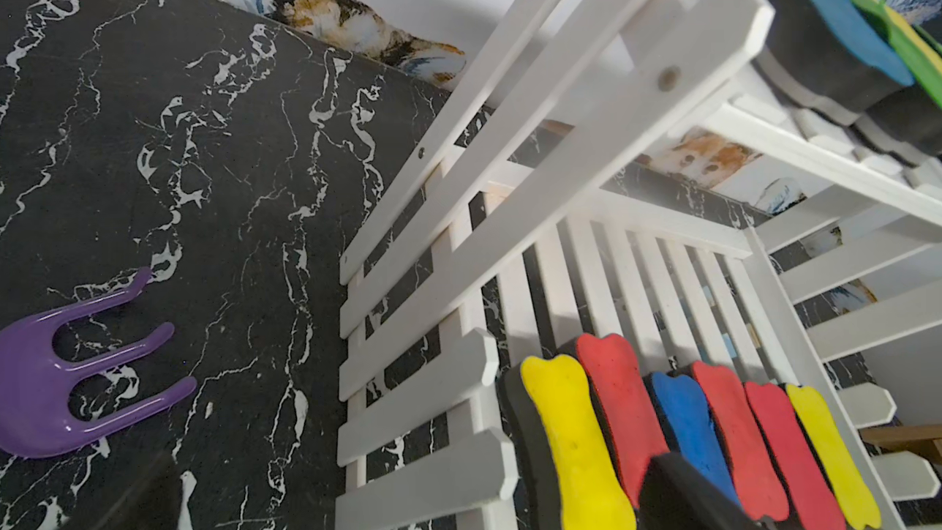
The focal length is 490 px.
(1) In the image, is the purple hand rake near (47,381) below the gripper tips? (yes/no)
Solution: No.
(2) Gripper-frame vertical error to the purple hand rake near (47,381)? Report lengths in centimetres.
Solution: 10.3 cm down.
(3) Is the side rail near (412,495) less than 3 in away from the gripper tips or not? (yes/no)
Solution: No.
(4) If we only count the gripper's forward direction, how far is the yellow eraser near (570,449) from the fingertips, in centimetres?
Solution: 7.4 cm.
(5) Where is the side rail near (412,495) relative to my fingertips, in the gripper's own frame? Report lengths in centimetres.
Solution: 0.1 cm left, 11.4 cm down, 7.4 cm forward.
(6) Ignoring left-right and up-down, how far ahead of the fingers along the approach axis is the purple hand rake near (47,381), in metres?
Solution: 0.125 m.
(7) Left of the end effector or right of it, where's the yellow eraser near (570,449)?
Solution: Right.
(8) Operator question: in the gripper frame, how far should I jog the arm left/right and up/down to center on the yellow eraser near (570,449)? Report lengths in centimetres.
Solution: 6.4 cm right, 8.7 cm down.
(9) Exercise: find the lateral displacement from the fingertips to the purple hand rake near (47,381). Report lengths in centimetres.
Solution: 18.9 cm left.
